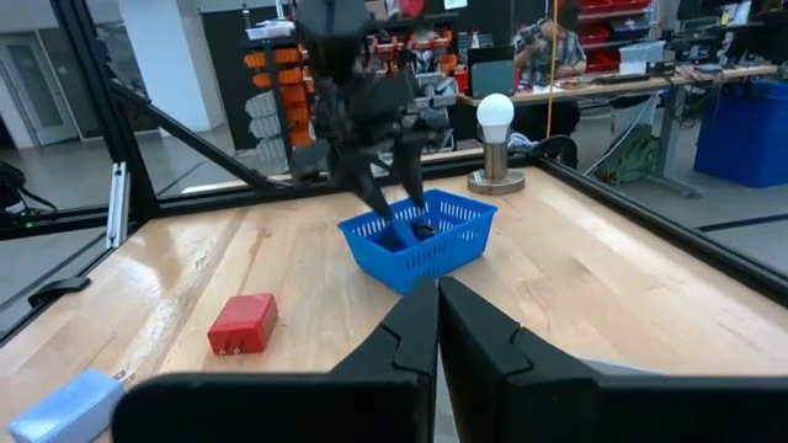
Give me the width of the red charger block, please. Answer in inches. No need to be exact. Maybe 2 in.
